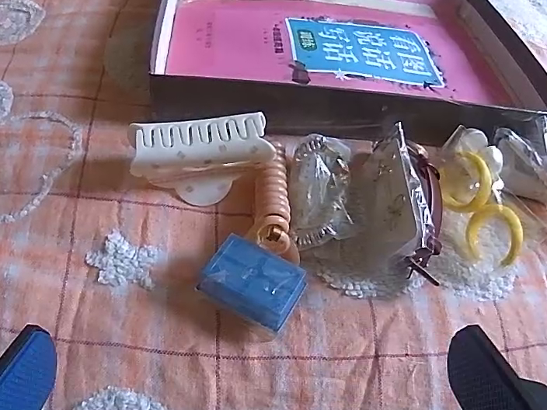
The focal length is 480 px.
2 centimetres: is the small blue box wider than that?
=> yes
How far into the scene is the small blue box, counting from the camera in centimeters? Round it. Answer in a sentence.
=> The camera depth at the small blue box is 21 centimetres.
